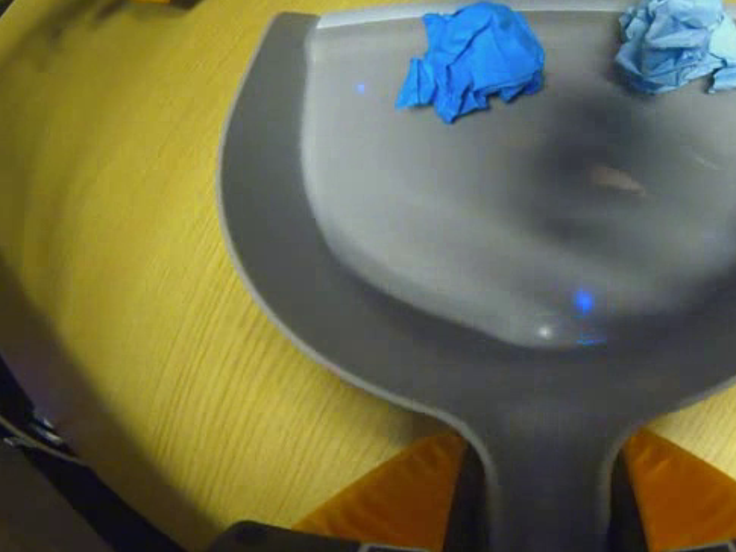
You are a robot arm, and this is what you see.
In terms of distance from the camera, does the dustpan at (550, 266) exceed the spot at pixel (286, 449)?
Nope
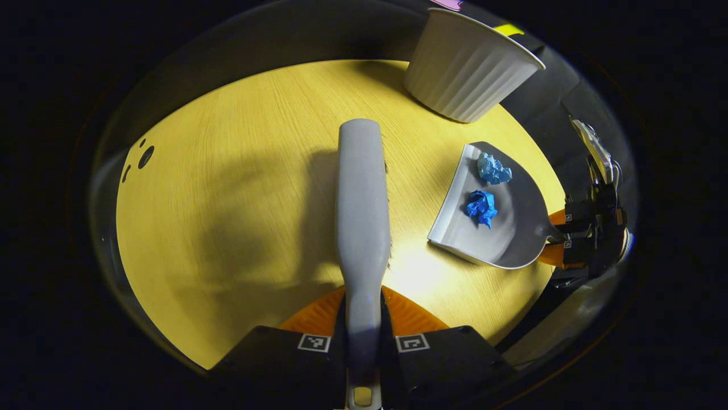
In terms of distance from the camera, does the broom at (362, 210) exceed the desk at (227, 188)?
Nope
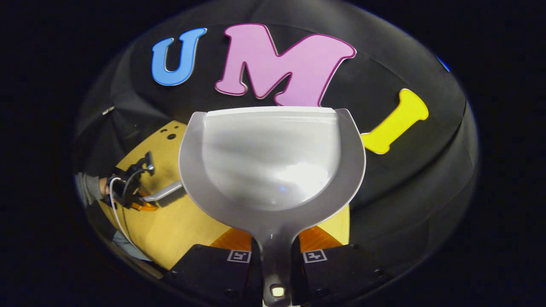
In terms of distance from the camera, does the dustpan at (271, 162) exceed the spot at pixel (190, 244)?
Nope
